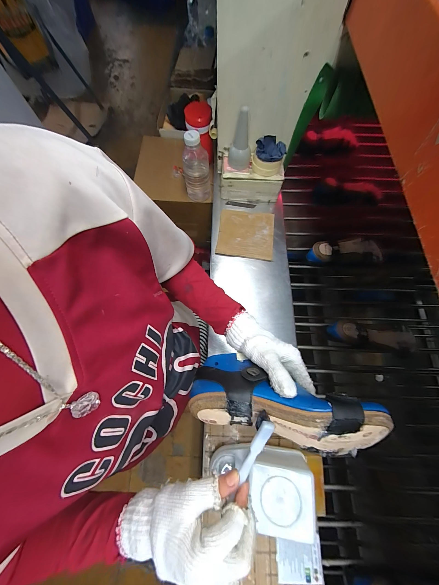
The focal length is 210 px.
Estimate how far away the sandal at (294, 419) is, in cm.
26.1
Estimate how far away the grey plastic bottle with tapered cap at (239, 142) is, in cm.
61.0
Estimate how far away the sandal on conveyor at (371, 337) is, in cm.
58.5
